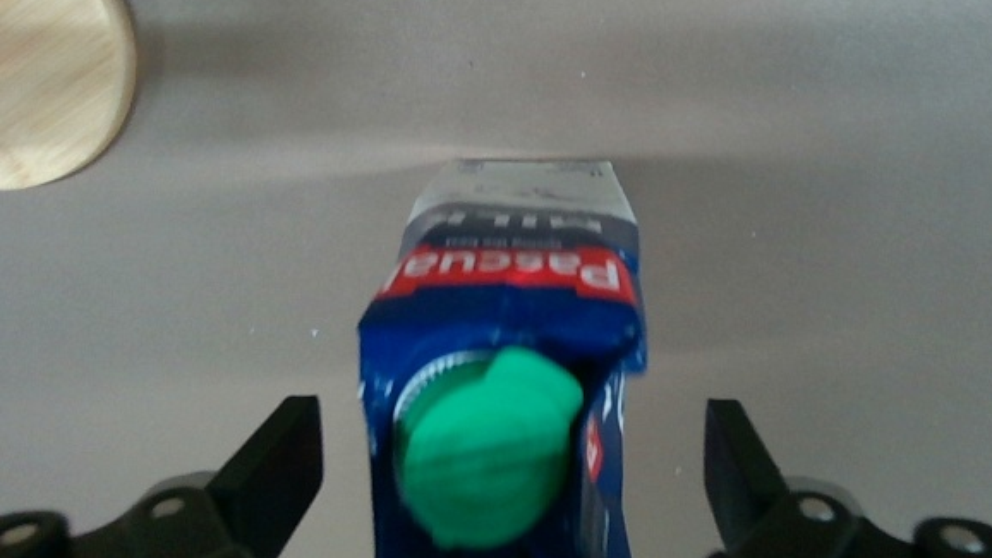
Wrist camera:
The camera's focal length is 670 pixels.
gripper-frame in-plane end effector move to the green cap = left: 0.2cm, up: 2.3cm
